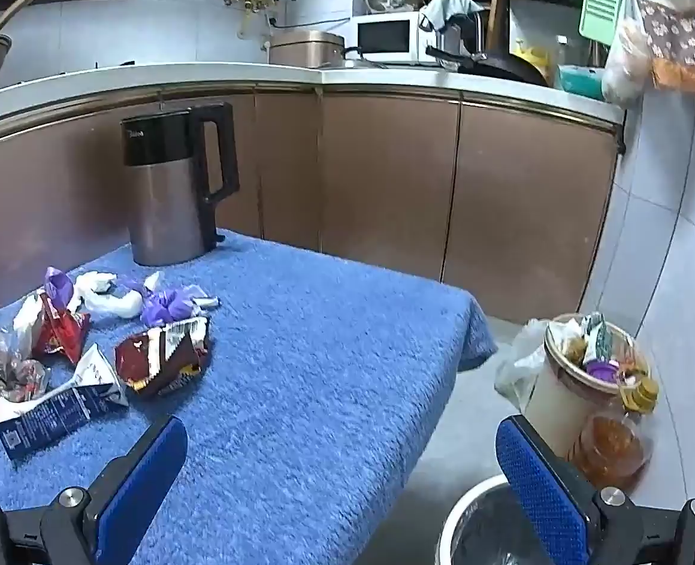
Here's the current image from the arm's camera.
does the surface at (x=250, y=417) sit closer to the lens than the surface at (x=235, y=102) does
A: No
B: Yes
B

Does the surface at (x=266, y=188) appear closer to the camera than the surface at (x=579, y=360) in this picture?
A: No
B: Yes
A

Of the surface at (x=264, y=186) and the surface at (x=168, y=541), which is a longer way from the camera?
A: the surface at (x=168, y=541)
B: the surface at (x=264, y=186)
B

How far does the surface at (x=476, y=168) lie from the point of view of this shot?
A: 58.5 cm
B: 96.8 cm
B

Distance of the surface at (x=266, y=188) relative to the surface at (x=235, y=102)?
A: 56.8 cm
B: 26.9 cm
B

